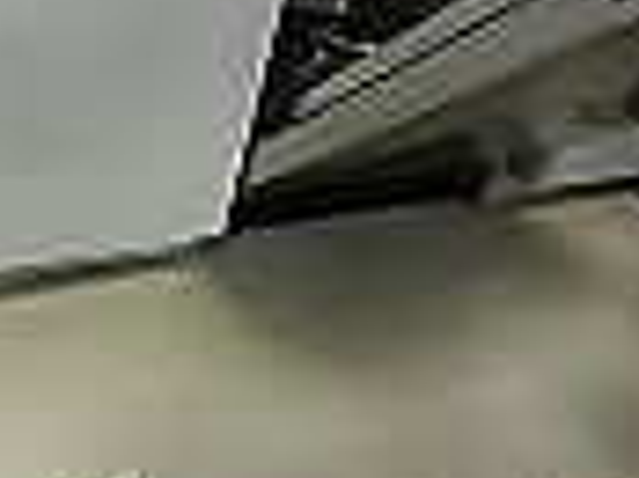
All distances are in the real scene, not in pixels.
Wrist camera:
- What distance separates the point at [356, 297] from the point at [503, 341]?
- 23.5 cm
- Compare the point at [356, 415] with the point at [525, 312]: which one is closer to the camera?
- the point at [356, 415]
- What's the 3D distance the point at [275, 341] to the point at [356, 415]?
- 14.9 cm
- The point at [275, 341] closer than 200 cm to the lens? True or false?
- true
